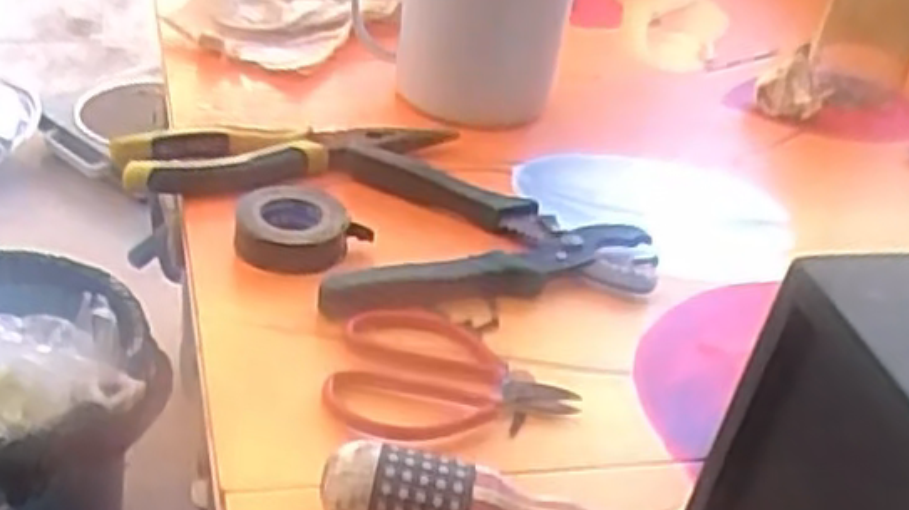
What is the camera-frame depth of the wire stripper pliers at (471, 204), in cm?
57.0
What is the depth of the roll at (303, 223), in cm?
55.2
